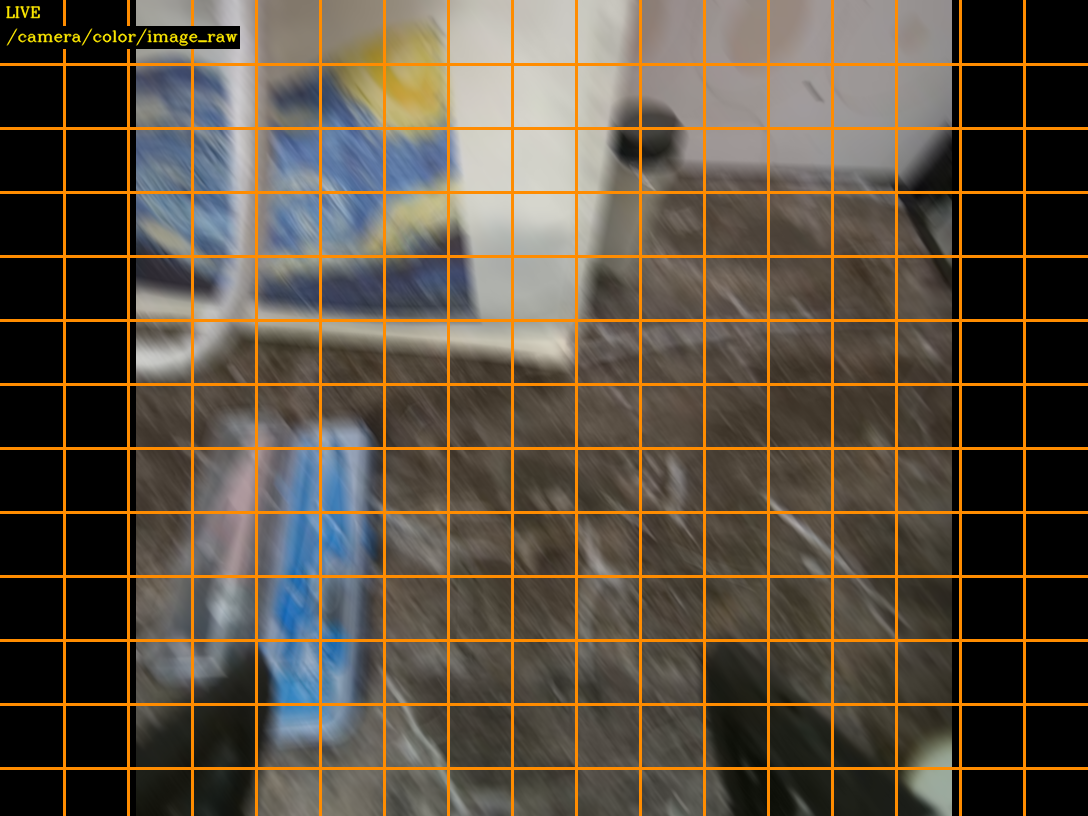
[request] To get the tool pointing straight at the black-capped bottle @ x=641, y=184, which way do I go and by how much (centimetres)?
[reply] Right by 9.9 centimeters and up by 7.5 centimeters.
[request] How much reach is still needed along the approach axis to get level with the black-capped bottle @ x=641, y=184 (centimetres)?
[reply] About 26.3 centimeters.
